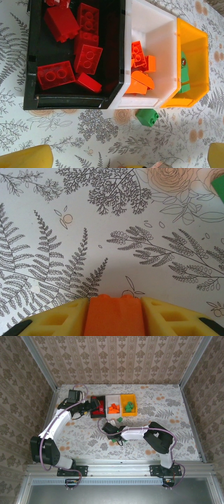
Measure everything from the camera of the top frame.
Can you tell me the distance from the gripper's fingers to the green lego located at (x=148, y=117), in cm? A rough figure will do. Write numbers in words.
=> Twenty-three centimetres.
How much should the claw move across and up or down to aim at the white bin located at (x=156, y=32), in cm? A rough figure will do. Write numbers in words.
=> Right: six centimetres, up: four centimetres.
